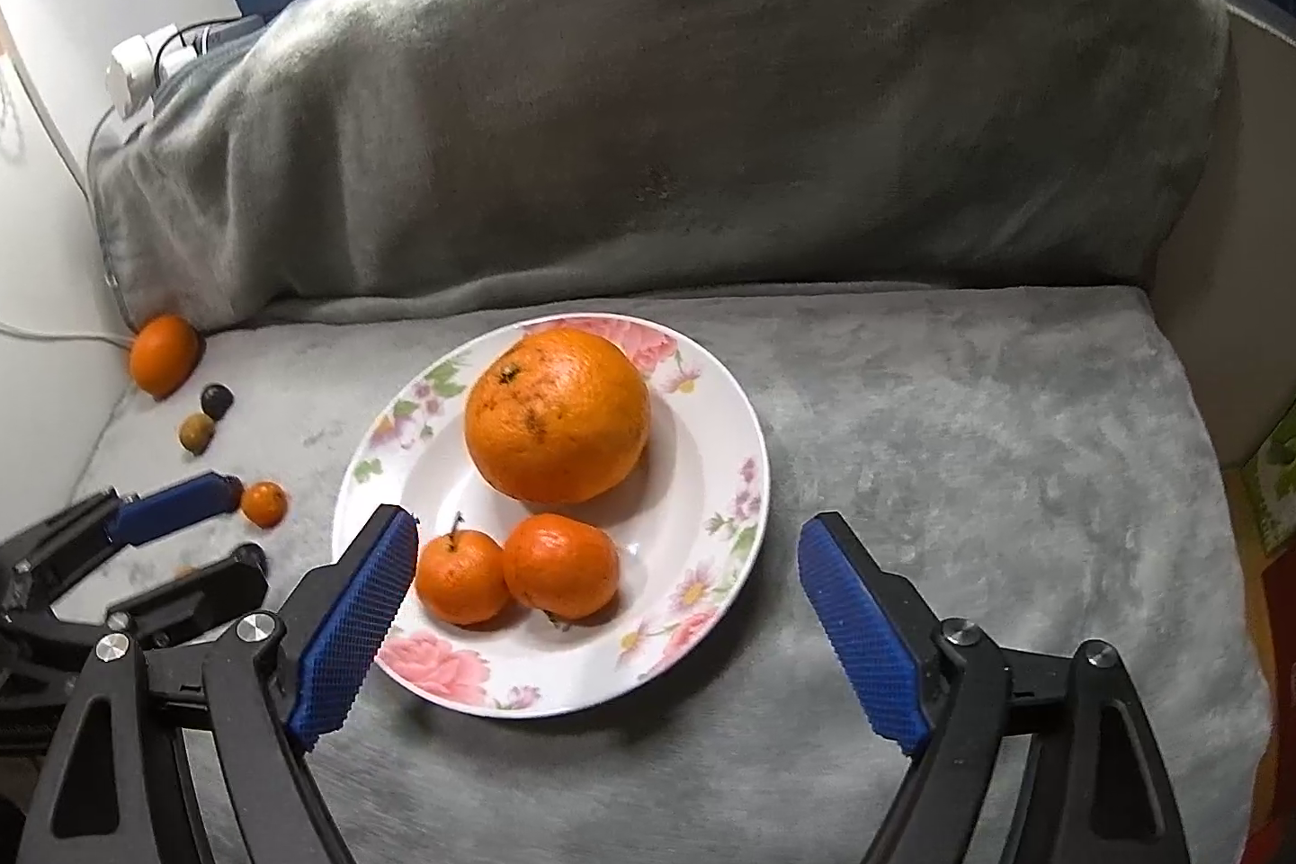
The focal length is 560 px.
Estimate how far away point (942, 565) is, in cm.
16.5
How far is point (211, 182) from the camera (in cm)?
29.1
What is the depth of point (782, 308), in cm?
27.0
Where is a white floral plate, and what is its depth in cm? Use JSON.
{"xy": [687, 520], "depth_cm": 19.7}
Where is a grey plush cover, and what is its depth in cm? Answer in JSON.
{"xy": [767, 89], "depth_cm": 21.0}
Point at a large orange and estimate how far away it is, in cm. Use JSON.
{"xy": [557, 418], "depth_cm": 18.9}
